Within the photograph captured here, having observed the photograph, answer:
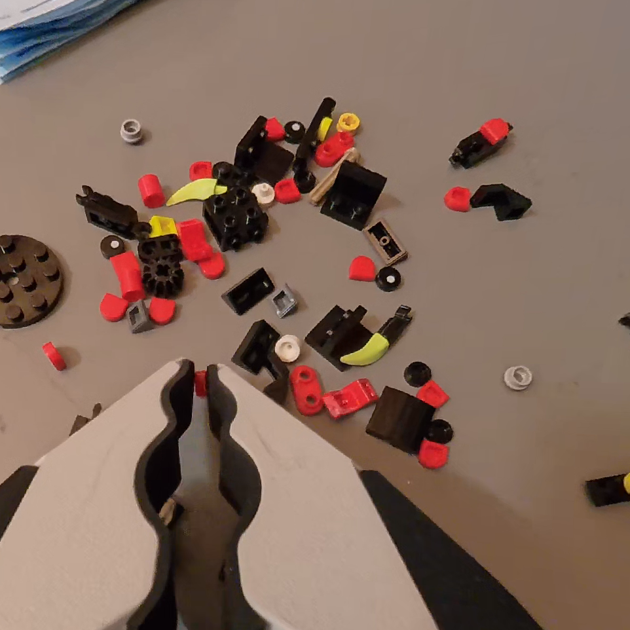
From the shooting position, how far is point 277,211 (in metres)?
0.20

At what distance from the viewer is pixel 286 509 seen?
3.30 inches

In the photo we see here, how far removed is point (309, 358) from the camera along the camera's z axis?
173 millimetres

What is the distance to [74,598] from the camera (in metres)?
0.06

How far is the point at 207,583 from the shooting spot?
13.3 cm

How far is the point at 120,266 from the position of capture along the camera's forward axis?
168 millimetres

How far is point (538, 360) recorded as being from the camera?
0.631ft

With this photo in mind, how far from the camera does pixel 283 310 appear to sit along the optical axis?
0.17 metres

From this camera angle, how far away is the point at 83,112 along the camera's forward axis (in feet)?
0.65

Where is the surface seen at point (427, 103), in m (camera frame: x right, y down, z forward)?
(0.038, -0.076, 0.234)
